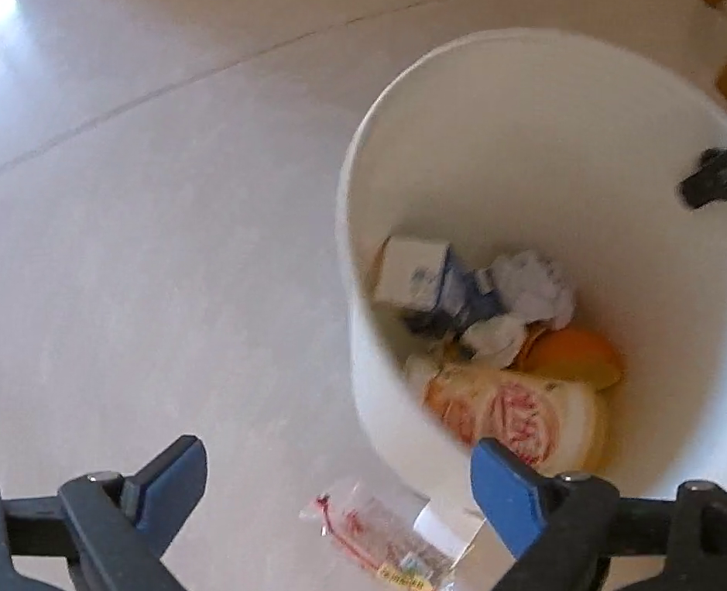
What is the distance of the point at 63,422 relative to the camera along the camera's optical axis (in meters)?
0.435

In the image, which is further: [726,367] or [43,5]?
[43,5]

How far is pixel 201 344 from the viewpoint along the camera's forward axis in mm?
471

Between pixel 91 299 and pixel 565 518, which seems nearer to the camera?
pixel 565 518

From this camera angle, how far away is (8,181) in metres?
0.508

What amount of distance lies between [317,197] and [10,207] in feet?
1.031

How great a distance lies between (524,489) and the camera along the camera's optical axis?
0.351 ft

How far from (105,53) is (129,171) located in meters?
0.177

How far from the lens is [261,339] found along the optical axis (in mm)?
475

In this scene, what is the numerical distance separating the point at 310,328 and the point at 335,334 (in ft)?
0.072

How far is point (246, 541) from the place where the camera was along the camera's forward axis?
1.348 ft

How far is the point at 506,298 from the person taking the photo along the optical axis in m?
0.379

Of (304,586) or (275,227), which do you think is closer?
(304,586)

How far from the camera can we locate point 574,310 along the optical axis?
41.6 centimetres

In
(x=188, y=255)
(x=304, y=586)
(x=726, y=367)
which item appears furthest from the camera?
(x=188, y=255)

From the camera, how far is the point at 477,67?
0.876 ft

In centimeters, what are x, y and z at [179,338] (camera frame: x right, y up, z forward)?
(-15.6, -3.6, 47.1)

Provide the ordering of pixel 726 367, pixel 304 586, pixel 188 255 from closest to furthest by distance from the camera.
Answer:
pixel 726 367 → pixel 304 586 → pixel 188 255

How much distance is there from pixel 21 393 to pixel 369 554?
0.328m

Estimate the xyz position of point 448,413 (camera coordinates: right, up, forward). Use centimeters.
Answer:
(5.0, -6.8, 32.8)

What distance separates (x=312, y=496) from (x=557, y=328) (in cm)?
22.7

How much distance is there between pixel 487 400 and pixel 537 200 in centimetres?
13.7

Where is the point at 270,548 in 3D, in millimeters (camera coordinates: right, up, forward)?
(-71, -194, 409)
